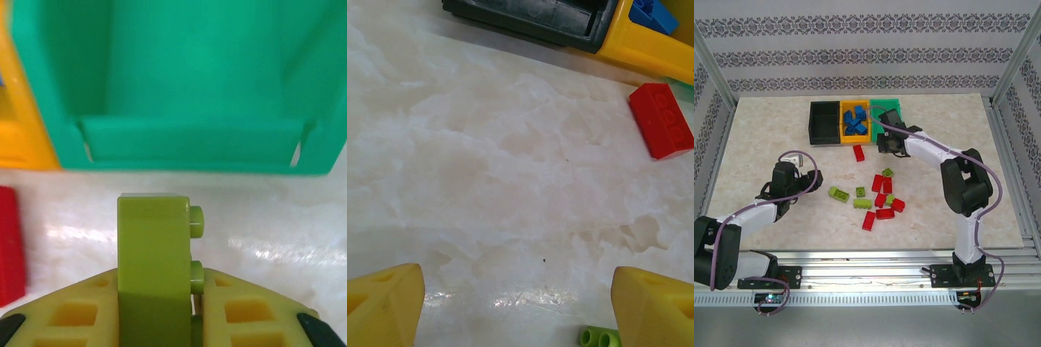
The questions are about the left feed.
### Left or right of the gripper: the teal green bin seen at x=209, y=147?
Right!

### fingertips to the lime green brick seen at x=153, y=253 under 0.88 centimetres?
no

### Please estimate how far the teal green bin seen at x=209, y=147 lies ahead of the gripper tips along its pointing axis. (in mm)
44 millimetres along the approach axis.

